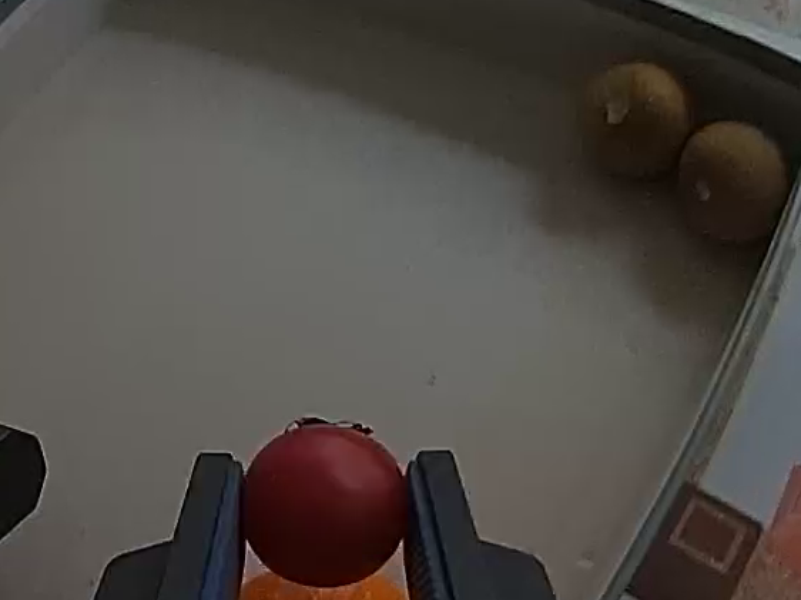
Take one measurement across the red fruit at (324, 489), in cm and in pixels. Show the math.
Real span ≈ 2.2 cm
Endpoints: (324, 422), (324, 586)
Span in pixels = 586 − 422 = 164 px
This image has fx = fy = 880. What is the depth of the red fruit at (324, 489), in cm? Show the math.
Depth = focal length × real span / span in pixels = 880 × 2.2 / 164 = 11.8 cm
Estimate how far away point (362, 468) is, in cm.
11.4
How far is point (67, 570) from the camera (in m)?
0.18
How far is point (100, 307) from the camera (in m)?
0.21
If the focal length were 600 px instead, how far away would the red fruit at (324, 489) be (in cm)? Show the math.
Depth = focal length × real span / span in pixels = 600 × 2.2 / 164 = 8.0 cm
